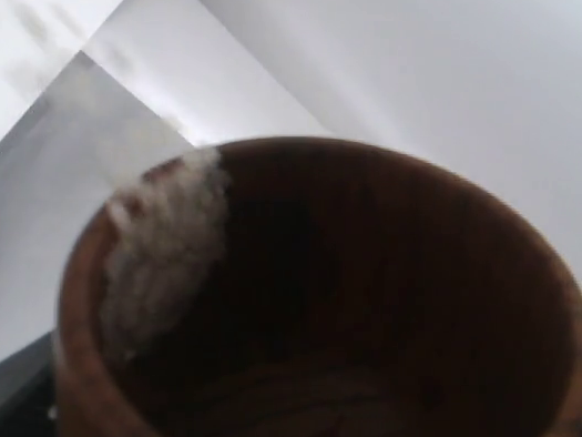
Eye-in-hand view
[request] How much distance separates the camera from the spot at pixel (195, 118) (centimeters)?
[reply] 34.7
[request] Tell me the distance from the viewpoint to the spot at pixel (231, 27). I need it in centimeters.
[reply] 34.8
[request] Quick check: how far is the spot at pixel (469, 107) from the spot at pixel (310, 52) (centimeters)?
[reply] 10.9
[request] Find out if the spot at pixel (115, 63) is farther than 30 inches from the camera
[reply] No.
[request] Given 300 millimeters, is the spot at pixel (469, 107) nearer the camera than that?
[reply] No.
